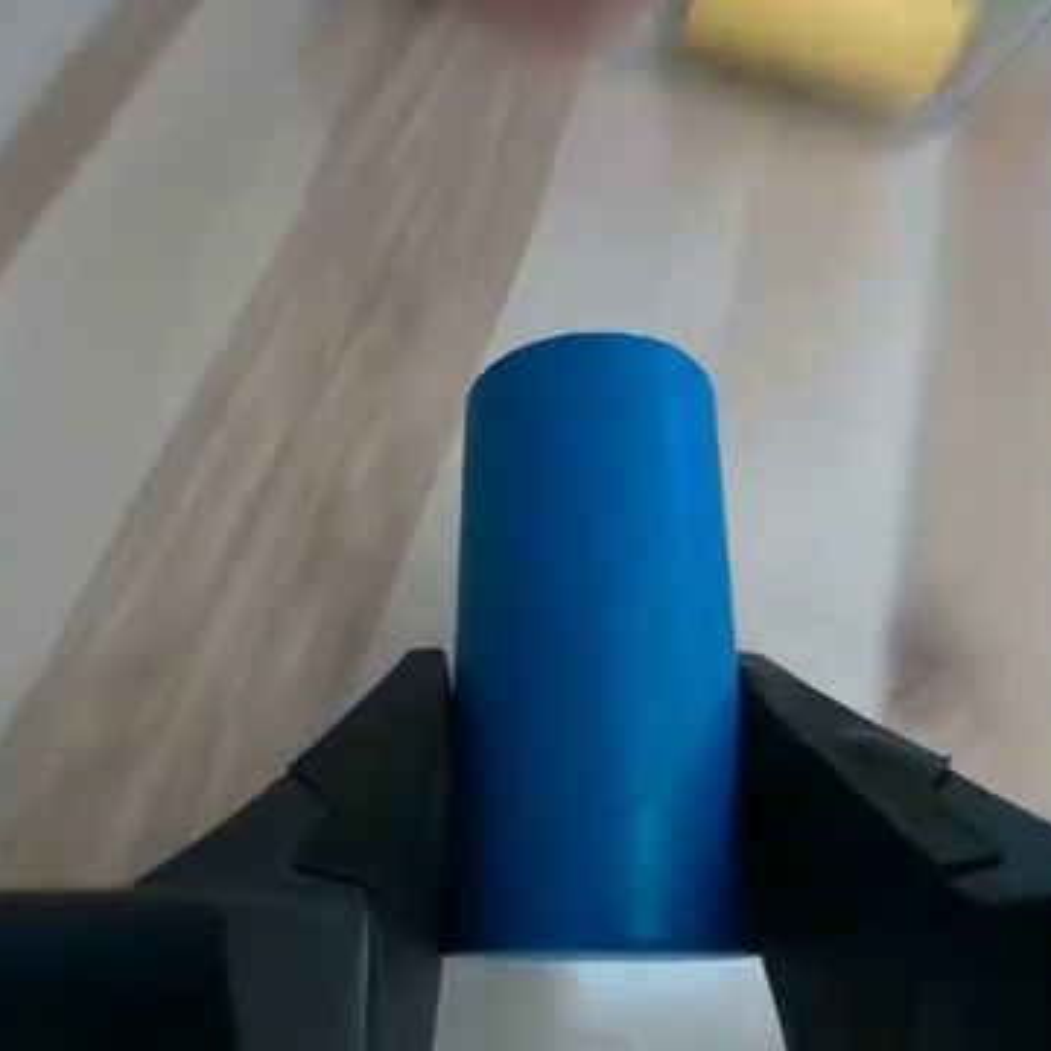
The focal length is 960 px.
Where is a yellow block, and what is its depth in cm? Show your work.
Position in the image: (871, 48)
Endpoints: (699, 55), (961, 55)
Span in the image = 961 - 699 = 262 px
True span ≈ 6.0 cm
Distance from the camera = focal length · true span / span in the image = 960 · 6.0 / 262 = 22.0 cm
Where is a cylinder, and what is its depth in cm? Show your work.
Position in the image: (597, 646)
Endpoints: (598, 334), (598, 953)
Span in the image = 953 - 334 = 619 px
True span ≈ 6.0 cm
Distance from the camera = focal length · true span / span in the image = 960 · 6.0 / 619 = 9.3 cm
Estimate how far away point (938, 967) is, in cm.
6.0
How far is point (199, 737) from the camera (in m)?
0.15
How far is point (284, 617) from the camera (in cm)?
15.8
